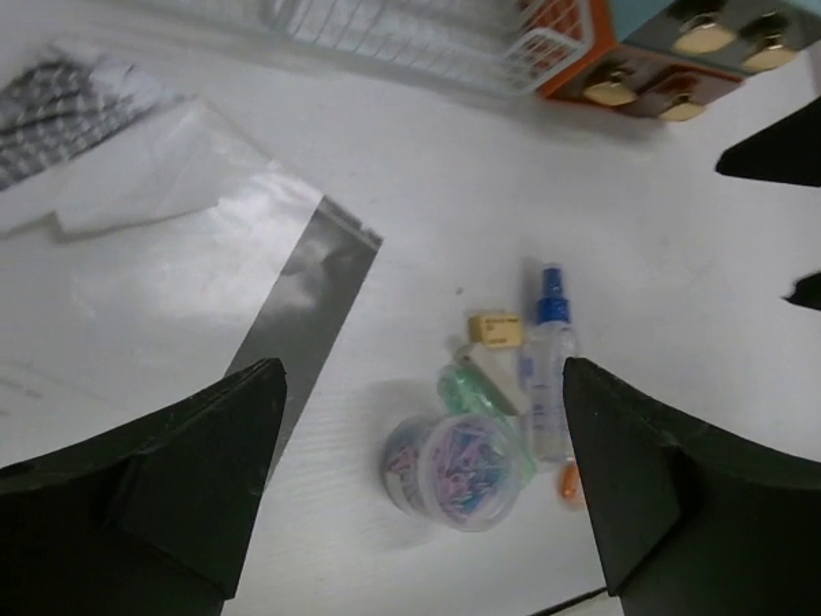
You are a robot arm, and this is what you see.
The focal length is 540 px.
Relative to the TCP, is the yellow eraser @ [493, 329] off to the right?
Yes.
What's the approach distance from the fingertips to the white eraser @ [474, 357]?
10.1 centimetres forward.
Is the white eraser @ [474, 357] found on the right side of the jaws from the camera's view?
Yes.
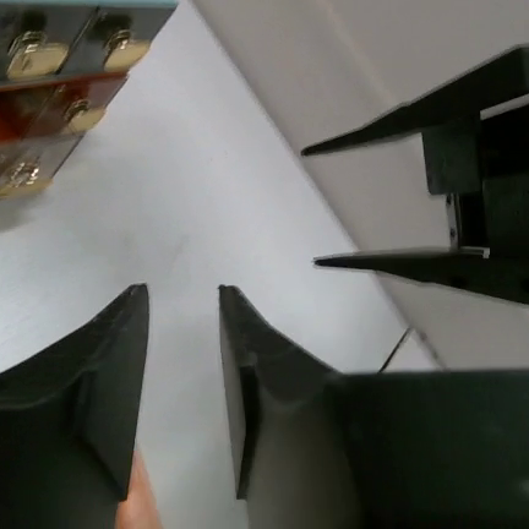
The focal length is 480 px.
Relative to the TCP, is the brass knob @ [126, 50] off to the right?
No.
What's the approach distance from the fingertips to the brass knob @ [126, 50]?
23.8 centimetres forward.
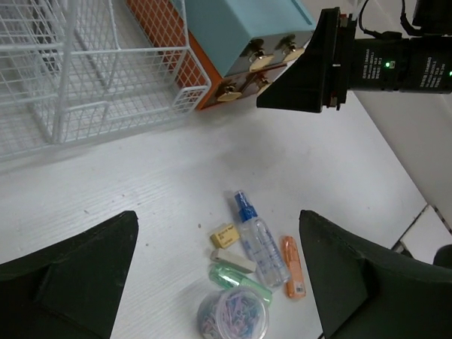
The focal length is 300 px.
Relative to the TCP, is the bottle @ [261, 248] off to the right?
Yes.
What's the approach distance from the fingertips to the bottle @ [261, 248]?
9.2 centimetres forward.
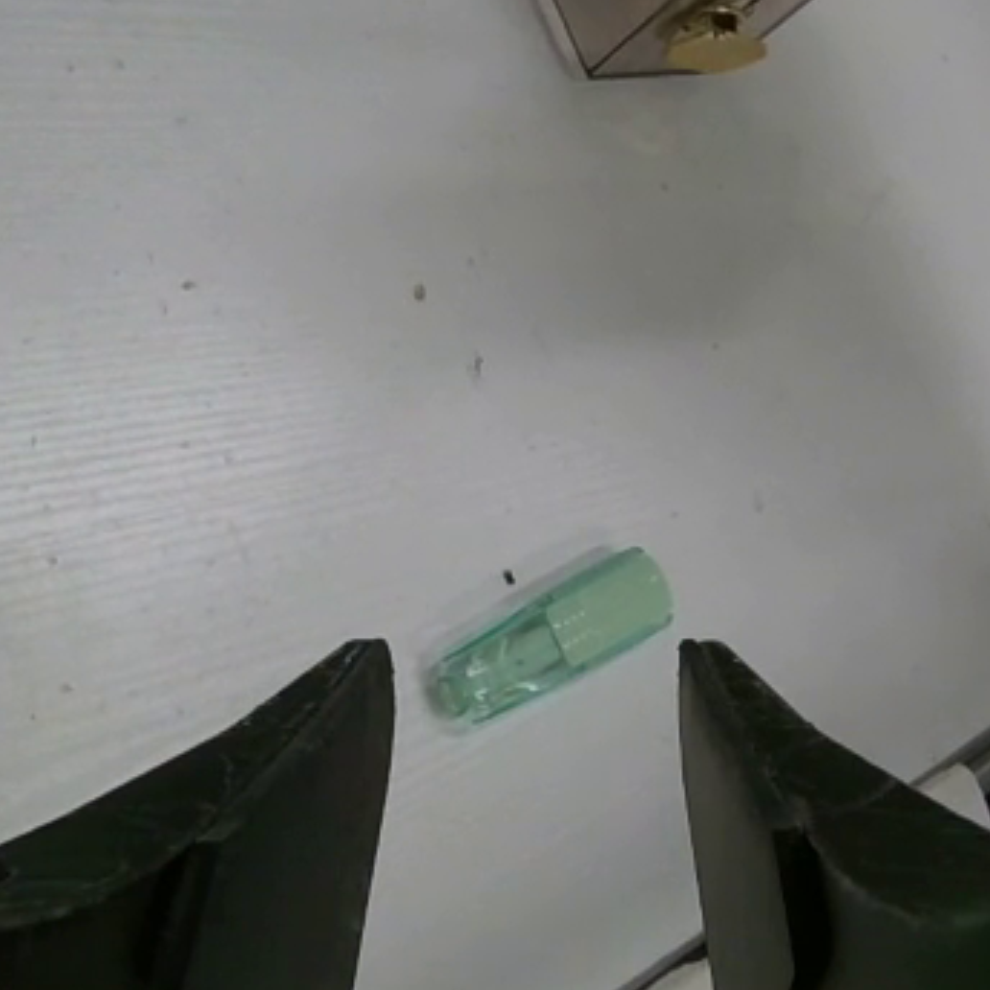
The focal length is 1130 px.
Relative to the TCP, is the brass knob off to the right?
Yes.
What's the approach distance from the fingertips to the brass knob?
30.7 centimetres forward.
